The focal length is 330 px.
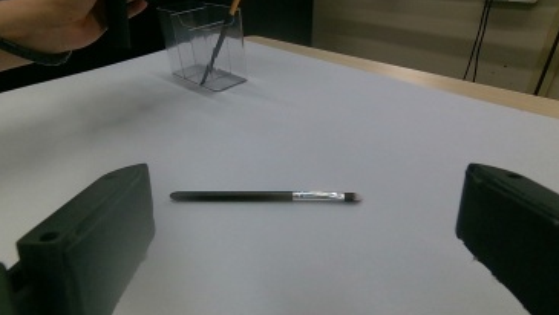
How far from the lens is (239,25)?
1.440ft

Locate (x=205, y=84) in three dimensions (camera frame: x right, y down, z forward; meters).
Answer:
(-0.104, -0.103, 0.468)

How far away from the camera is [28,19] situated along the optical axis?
0.987ft

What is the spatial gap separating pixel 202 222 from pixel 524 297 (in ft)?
0.697

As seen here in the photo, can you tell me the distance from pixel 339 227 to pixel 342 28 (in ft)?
5.259

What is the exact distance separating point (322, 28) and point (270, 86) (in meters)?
1.407

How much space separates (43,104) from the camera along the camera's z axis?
463 mm

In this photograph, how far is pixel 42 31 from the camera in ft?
1.027

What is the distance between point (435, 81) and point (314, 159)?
291 mm

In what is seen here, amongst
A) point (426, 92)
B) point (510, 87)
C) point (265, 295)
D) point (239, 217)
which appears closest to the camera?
point (265, 295)

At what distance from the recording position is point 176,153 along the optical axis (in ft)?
1.097

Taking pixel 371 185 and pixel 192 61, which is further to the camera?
pixel 192 61

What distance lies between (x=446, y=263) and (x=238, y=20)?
0.371m

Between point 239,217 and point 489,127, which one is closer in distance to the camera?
point 239,217

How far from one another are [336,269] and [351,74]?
33.8cm

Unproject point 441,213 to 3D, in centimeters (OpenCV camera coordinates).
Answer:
(11.9, 4.1, 24.5)

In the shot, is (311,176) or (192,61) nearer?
(311,176)

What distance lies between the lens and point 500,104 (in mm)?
415

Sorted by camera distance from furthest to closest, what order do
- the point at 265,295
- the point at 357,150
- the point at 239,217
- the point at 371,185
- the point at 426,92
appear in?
the point at 426,92, the point at 357,150, the point at 371,185, the point at 239,217, the point at 265,295

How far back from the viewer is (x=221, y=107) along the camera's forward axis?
416mm

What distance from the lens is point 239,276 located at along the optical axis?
21.1cm

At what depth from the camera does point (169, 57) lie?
0.506 m

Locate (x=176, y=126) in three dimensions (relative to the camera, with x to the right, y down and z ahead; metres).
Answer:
(-0.119, -0.037, 0.384)
